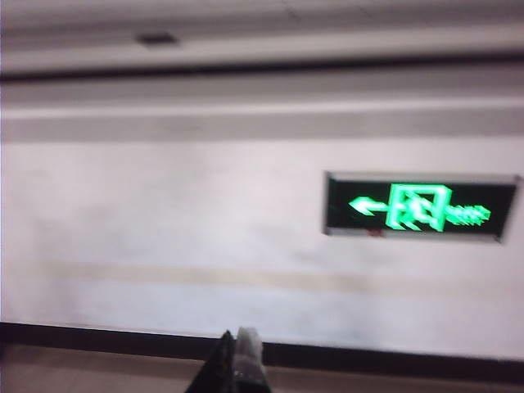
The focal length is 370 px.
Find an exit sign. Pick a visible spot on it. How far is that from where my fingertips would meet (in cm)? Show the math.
Where the fingertips would meet: pixel (231, 340), depth ≈ 9.6 cm
Exit sign: pixel (382, 205), depth ≈ 82.1 cm
Forward = object depth − fingertip depth = 82.1 − 9.6 = 72.5 cm
Right of the fingertips ≈ 26.5 cm
Down from the fingertips ≈ -1.6 cm
Total distance = √(forward² + right² + down²) = √(72.5² + 26.5² + (-1.6)²) = 77.2 cm
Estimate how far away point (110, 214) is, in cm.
94.5
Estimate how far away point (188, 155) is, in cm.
82.7
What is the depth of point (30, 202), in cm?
96.0
